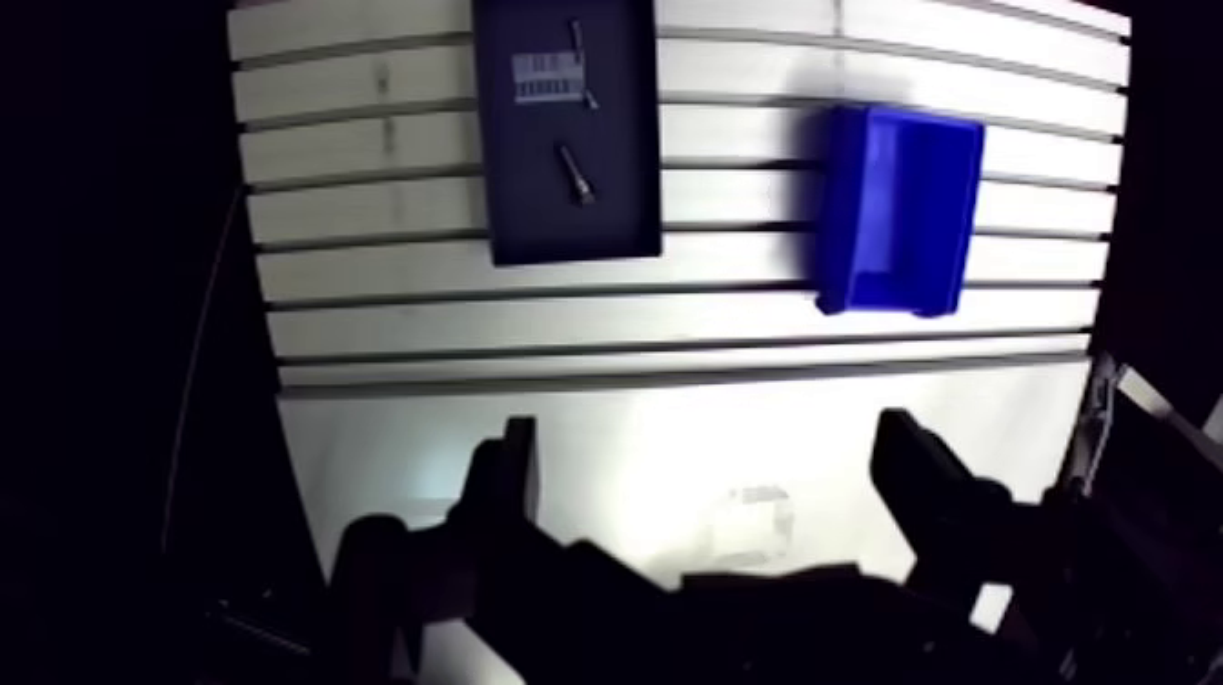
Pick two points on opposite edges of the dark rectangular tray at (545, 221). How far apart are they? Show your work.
Physical size ≈ 12.8 cm
Edge pixels: (480, 133), (658, 125)
Size in pixels = √((658 − 480)² + (133 − 125)²) = 178 px
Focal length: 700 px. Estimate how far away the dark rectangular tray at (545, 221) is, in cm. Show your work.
Distance = focal length × physical size / size in pixels = 700 × 12.8 / 178 = 50.3 cm
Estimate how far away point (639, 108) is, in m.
0.487
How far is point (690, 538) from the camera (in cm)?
63.4
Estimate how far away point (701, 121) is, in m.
0.498
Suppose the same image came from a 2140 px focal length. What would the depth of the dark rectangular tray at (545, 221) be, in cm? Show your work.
Distance = focal length × physical size / size in pixels = 2140 × 12.8 / 178 = 153.9 cm
